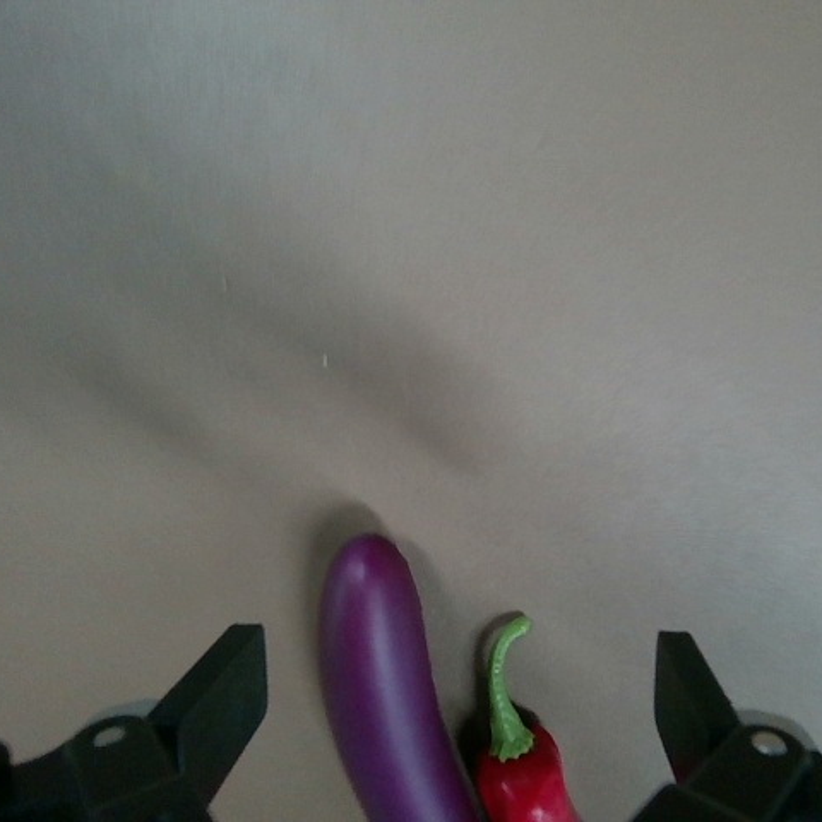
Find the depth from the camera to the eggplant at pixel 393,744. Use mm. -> Around 229 mm
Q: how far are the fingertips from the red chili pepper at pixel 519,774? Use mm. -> Around 108 mm
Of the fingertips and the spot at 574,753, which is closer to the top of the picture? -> The fingertips
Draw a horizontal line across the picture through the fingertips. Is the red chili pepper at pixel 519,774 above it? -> No
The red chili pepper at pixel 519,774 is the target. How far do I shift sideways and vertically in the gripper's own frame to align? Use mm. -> Right by 16 mm, then down by 77 mm
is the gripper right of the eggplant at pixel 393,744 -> Yes
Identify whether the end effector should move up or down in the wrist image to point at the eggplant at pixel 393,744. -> Down
